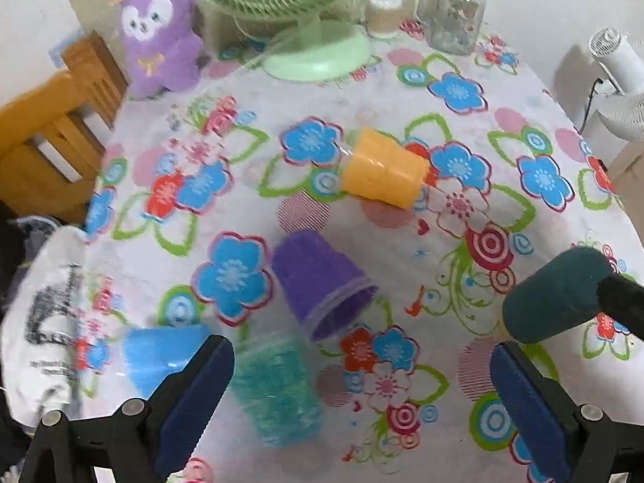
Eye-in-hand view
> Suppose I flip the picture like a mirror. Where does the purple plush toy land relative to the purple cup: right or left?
right
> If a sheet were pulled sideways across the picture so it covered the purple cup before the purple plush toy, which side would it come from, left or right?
right
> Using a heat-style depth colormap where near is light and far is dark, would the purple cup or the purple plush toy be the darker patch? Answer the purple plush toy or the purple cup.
the purple plush toy
